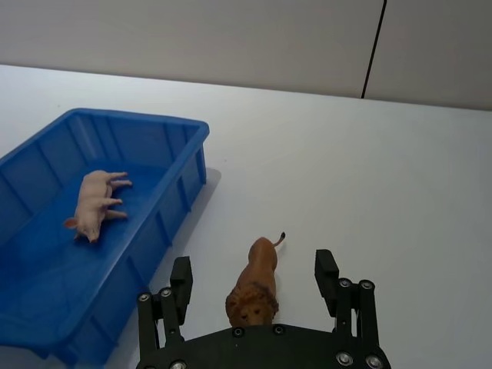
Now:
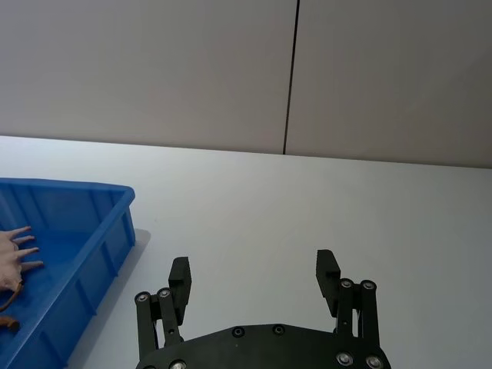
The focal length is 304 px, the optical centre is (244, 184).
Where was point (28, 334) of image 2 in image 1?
[117, 256]
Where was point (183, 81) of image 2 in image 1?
[258, 10]
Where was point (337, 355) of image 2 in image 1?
on the gripper
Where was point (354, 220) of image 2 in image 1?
[447, 176]
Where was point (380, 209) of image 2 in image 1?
[480, 166]
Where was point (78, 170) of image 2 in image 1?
[148, 106]
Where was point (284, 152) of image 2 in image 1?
[362, 96]
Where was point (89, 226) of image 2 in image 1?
[162, 161]
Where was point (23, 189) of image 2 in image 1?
[102, 120]
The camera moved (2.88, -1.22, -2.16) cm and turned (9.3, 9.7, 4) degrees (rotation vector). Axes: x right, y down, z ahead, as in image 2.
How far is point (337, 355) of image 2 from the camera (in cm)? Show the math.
Match in image 1: it moves with the camera, so can't triangulate
Estimated depth ≈ 10.1 cm
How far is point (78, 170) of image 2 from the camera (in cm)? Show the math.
Match in image 1: (148, 106)
Lens distortion: small
With the camera's turn undone = (148, 106) rotated by (-9.3, -9.7, -4) degrees = (87, 162)
Shift in x = 87 - 78 = 9 px, too small to triangulate
Estimated depth ≈ 50.2 cm
